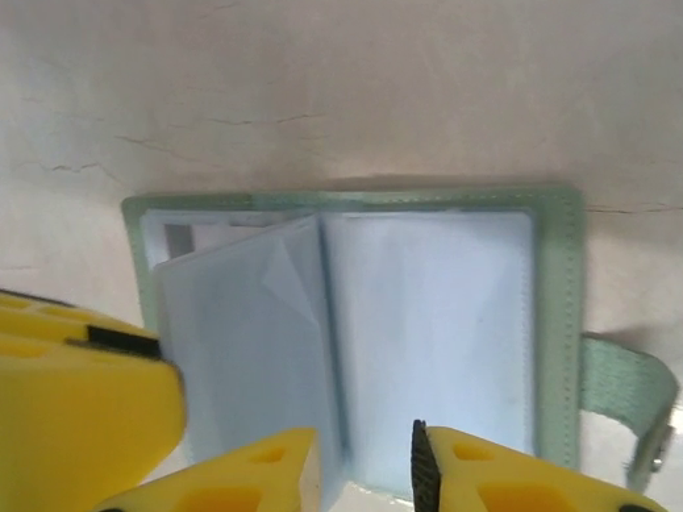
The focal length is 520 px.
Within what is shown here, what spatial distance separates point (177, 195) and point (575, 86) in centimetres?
13.5

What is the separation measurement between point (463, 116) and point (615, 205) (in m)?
0.044

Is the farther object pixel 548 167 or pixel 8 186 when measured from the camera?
pixel 8 186

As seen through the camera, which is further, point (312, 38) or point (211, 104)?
point (211, 104)

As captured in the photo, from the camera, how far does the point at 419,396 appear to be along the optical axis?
15.8cm

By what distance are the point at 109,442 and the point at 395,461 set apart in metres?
0.112

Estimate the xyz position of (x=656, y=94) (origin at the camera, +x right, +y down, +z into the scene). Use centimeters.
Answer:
(7.1, -3.7, 11.4)

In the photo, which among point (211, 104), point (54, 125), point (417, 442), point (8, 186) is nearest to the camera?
point (417, 442)

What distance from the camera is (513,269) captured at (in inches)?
5.29

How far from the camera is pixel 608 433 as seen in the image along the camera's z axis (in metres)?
0.140

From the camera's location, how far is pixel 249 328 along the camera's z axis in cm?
12.4

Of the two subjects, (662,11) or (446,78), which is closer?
(662,11)

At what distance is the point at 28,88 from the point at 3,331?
0.469 ft

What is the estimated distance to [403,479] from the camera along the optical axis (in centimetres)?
17.7

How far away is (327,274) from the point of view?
164 millimetres

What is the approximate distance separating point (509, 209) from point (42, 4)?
0.607 ft

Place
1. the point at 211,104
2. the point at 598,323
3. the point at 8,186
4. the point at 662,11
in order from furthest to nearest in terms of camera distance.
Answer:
the point at 8,186 > the point at 211,104 > the point at 598,323 > the point at 662,11

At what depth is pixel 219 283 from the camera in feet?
0.386

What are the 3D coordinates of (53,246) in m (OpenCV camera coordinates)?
(-0.127, -0.004, 0.231)

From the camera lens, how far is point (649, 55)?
0.112 meters

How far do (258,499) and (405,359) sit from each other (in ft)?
0.310

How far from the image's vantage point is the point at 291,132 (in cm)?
16.0

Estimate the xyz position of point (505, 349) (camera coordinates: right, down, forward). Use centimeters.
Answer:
(4.5, 2.6, 14.0)
